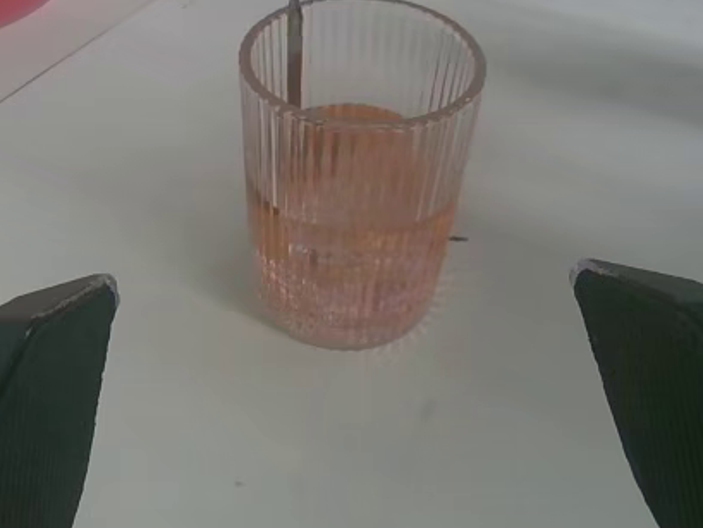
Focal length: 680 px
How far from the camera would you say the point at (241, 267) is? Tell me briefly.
Estimated at 10.1 inches.
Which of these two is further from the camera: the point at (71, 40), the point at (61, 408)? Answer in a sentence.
The more distant is the point at (71, 40).
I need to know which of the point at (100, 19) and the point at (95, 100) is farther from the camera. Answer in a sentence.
The point at (100, 19) sits farther back.
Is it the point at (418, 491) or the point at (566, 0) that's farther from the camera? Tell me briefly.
Farther: the point at (566, 0)
